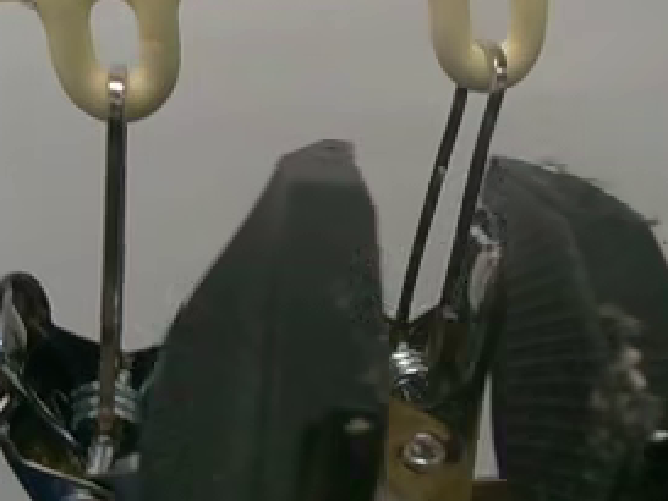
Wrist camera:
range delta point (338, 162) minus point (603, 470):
25 millimetres
